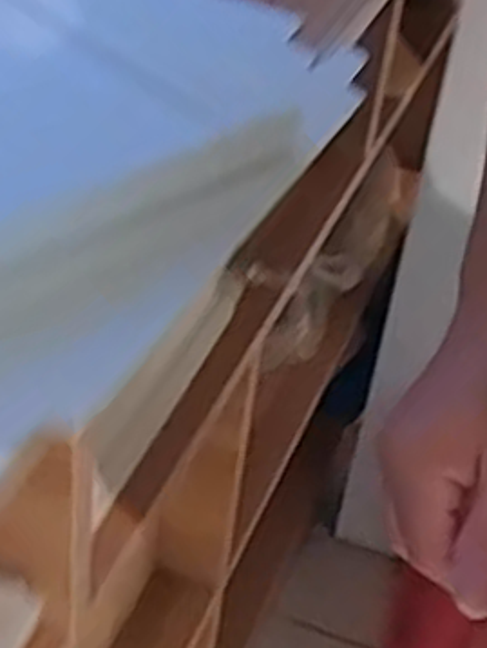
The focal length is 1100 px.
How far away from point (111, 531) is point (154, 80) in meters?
0.32

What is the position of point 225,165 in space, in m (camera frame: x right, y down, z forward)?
(-0.009, -0.076, 0.529)

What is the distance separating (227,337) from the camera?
68.8 cm

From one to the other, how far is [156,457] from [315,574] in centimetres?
89.2

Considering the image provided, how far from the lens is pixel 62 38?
0.69 m

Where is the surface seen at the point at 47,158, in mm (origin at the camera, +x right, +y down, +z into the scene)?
(-128, -108, 716)

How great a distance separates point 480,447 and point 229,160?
0.20 metres

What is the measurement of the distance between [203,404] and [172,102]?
228mm

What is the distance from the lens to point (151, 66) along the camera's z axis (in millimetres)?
740

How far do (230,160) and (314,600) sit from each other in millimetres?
1007

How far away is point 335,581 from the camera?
144.8cm

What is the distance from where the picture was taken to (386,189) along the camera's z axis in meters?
1.34

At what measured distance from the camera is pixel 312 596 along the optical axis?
4.697 ft

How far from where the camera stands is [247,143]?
53.4 cm

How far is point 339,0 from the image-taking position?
72.2cm

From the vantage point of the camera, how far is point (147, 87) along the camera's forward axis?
0.74 m

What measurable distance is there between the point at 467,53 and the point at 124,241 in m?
0.57

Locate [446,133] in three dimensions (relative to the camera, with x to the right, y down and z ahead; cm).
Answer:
(18.7, -17.6, 101.9)
